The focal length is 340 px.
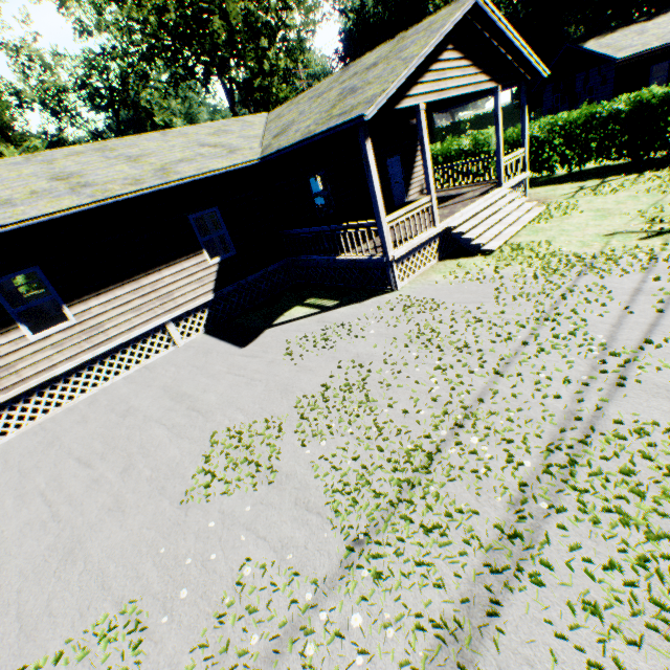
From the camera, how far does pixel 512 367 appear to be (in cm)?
562

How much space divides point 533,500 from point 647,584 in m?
1.01

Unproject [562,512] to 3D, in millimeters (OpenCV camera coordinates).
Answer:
(2372, 1849, 3490)

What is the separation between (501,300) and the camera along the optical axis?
25.2 ft

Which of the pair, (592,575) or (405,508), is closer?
(592,575)

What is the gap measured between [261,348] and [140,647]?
6257 millimetres

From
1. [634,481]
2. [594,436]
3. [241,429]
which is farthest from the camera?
[241,429]

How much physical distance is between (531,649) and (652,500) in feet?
6.34

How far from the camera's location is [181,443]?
6.31 metres

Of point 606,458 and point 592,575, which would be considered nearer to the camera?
point 592,575

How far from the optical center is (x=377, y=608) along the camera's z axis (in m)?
3.20

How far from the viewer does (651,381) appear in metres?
4.61

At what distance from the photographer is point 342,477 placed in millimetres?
4625

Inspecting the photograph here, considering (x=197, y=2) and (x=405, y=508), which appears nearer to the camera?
(x=405, y=508)

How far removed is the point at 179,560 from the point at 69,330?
7430 mm

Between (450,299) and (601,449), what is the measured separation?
198 inches

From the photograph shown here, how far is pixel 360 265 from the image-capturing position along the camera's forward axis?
10438mm

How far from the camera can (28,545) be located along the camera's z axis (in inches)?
202

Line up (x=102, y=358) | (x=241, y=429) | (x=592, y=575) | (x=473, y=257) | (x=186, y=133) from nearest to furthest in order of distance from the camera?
(x=592, y=575)
(x=241, y=429)
(x=102, y=358)
(x=473, y=257)
(x=186, y=133)

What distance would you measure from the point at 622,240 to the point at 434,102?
21.4ft

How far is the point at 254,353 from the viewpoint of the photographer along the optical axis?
348 inches

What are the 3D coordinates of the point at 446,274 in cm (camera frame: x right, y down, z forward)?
(331, -179, 994)

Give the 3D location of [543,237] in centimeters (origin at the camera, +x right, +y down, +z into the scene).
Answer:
(650, -305, 1043)
